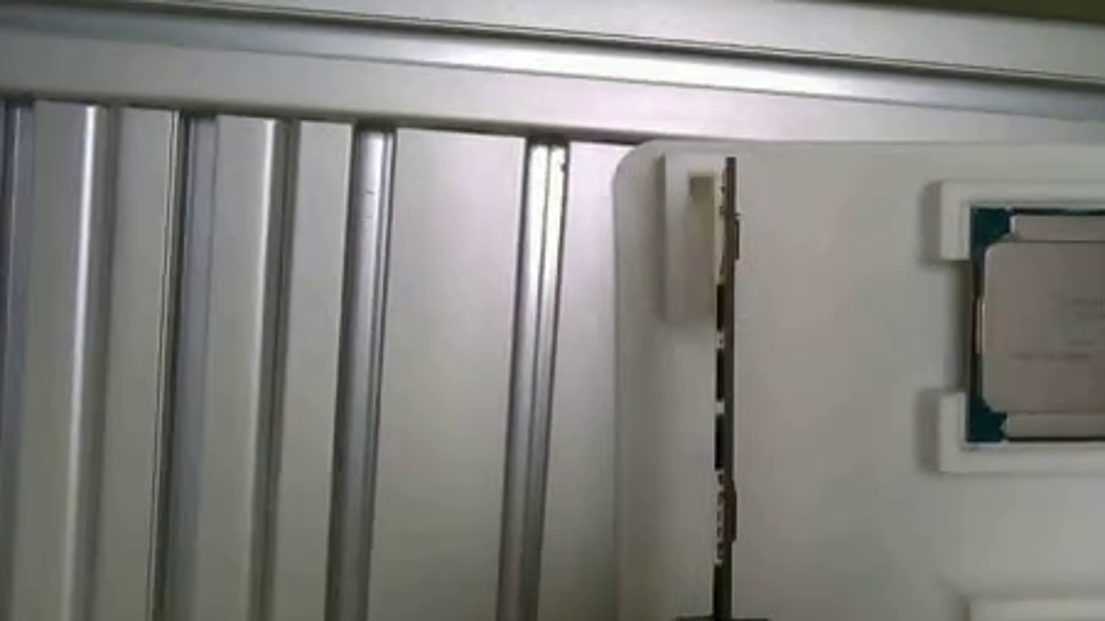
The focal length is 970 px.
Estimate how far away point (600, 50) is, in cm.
22.5
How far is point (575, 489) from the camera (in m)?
0.226
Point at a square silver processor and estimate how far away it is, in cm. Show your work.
Location: (1074, 312)
Edges: (1073, 219), (1073, 413)
Size in the image = 413 − 219 = 194 px
Physical size ≈ 4.2 cm
Distance = focal length × physical size / size in the image = 970 × 4.2 / 194 = 21.0 cm
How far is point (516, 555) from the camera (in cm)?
22.6
